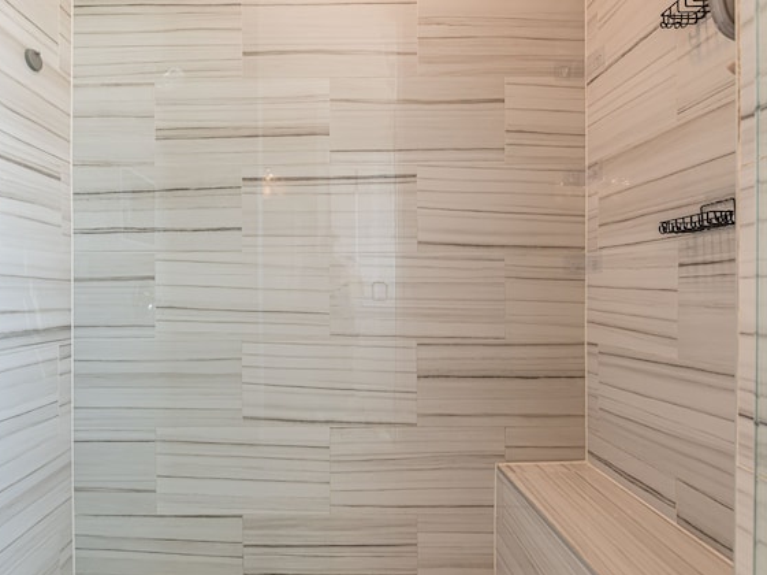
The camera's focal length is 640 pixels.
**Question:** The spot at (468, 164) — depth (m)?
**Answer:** 2.14 m

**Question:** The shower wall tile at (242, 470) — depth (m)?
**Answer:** 2.17 m

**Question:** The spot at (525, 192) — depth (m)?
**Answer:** 2.14 m

